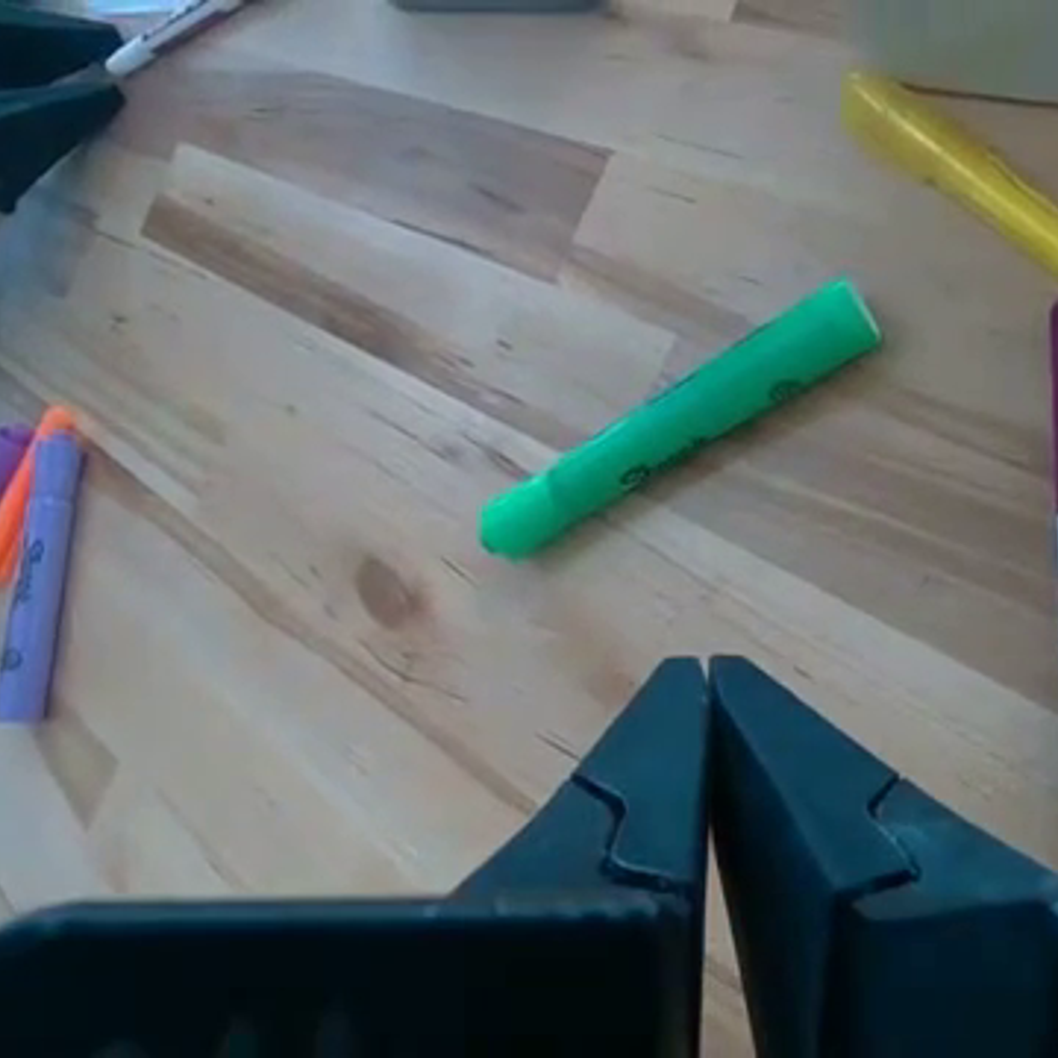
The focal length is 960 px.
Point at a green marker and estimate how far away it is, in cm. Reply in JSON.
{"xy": [824, 333], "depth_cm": 22.7}
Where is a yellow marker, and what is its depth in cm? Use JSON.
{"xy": [889, 119], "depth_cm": 23.2}
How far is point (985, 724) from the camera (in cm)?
20.8
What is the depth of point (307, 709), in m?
0.314
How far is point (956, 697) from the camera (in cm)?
21.2
